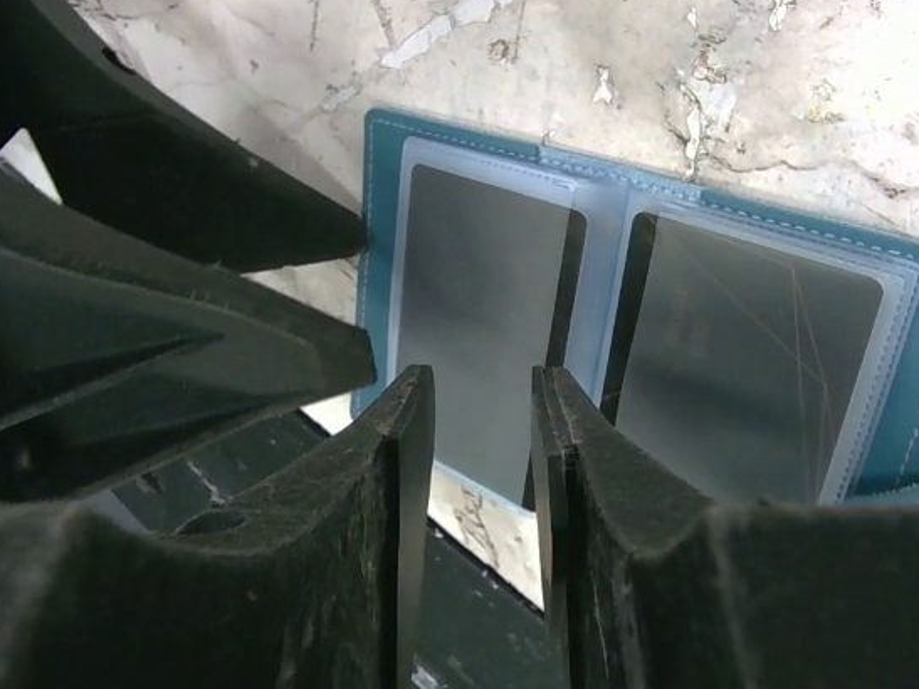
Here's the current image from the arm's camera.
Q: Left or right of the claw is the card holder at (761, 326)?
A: Right, judging by the image.
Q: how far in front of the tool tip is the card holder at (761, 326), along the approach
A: Roughly 0.4 inches ahead of the tips.
